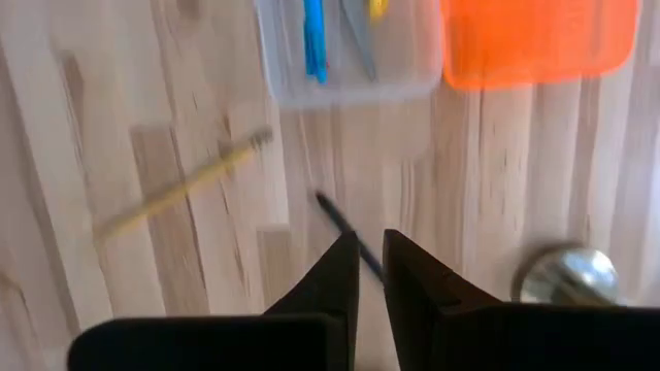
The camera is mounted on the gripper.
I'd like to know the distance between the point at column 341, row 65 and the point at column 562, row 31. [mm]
182 millimetres

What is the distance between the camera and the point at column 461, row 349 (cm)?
5.0 centimetres

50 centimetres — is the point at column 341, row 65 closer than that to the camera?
Yep

